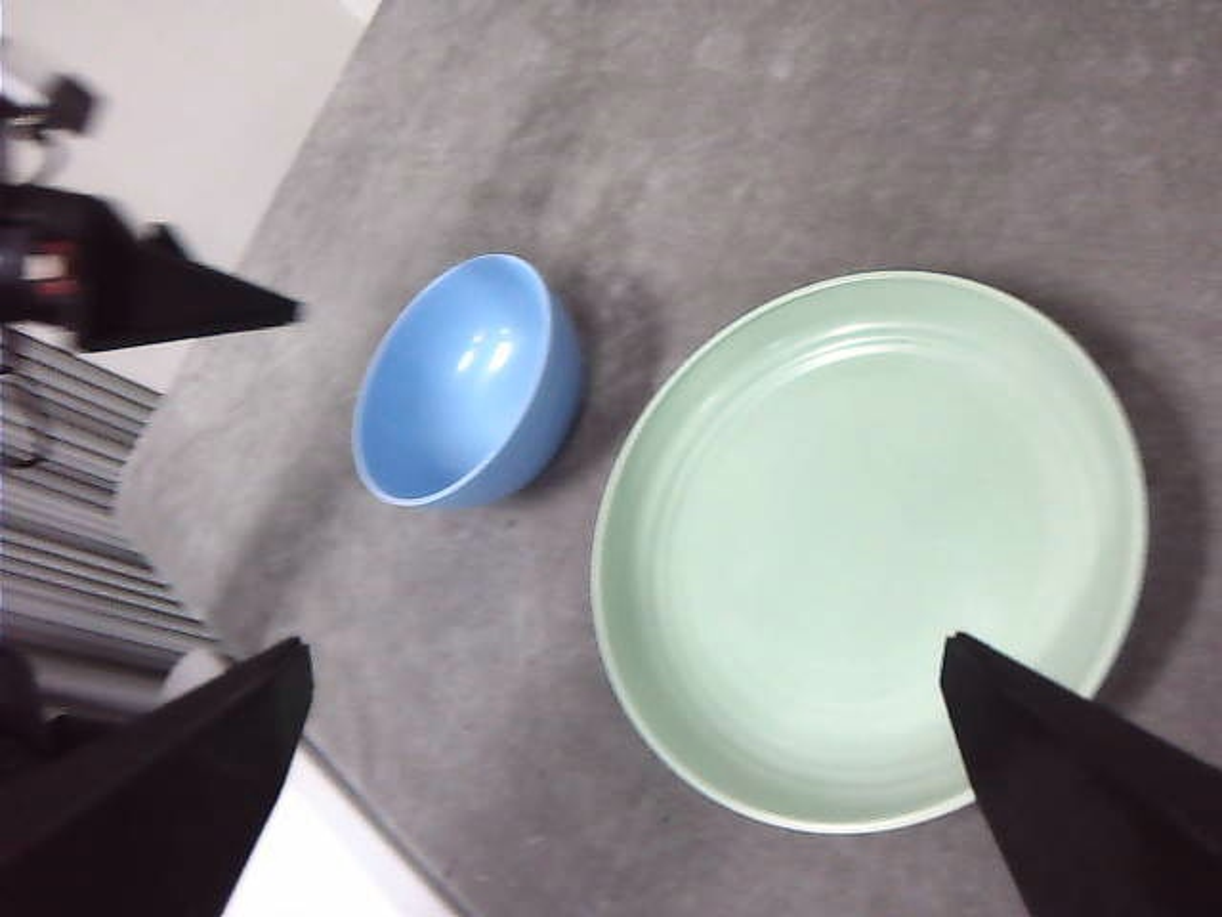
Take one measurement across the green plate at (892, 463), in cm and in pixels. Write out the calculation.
True size ~ 19.4 cm
Opposite edges: (647, 740), (1086, 353)
Size in the image = sqrt((1086 - 647)**2 + (740 - 353)**2) = 585 px
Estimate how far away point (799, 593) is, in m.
0.321
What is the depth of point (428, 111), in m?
0.666
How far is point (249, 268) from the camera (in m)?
0.760
